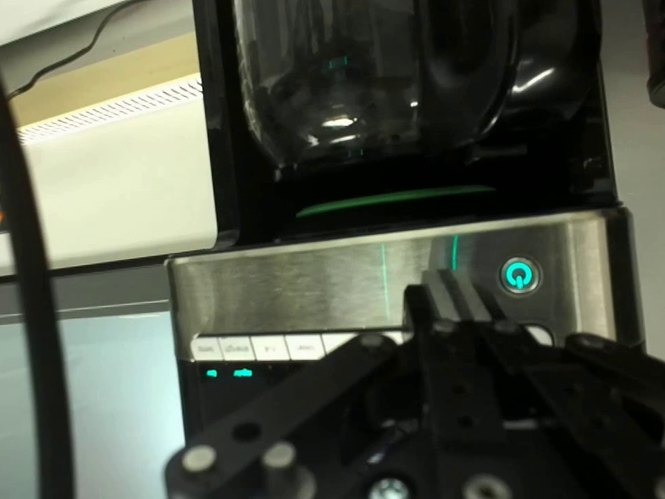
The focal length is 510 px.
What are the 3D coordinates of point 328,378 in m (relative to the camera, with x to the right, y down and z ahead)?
(-0.001, 0.027, 0.108)

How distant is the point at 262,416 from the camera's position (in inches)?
3.80

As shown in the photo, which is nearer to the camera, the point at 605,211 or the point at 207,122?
the point at 605,211

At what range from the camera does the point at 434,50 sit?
17.8cm

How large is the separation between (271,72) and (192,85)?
47.8 cm

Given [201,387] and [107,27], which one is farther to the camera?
[107,27]

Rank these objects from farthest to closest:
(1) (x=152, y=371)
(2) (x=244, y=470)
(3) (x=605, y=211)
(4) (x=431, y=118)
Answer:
(1) (x=152, y=371)
(4) (x=431, y=118)
(3) (x=605, y=211)
(2) (x=244, y=470)

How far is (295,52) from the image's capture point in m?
0.228

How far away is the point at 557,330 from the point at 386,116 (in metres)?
0.110

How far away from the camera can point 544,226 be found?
160 millimetres

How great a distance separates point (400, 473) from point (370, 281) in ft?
0.341

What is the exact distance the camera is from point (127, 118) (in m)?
0.752

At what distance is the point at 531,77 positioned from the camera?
0.480 ft

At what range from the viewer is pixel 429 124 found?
19.0cm

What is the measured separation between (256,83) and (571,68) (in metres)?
0.143

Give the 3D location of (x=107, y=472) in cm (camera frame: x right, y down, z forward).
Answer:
(-39.6, 39.3, 91.2)

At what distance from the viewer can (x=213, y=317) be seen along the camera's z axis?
219 mm
